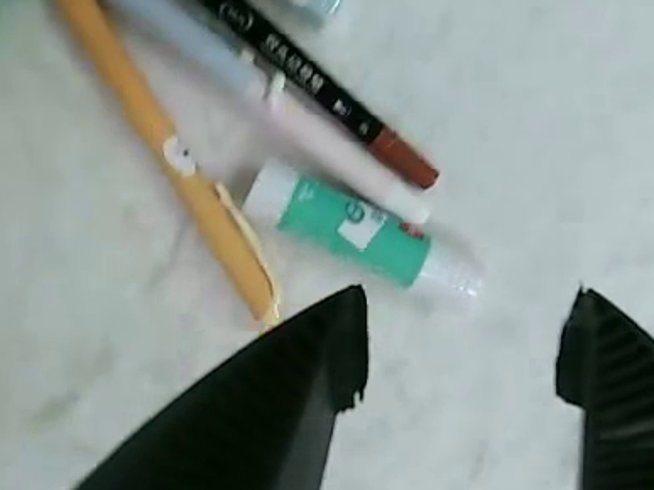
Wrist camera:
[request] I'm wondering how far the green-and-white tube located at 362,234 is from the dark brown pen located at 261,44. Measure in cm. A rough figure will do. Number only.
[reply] 7
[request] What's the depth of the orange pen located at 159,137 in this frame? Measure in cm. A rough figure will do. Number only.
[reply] 25
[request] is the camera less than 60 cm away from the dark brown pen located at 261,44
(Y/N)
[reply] Y
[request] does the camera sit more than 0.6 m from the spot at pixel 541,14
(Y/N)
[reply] N
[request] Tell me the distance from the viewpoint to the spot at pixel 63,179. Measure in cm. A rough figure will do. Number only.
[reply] 25
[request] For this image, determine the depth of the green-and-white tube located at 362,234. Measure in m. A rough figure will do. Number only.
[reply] 0.25
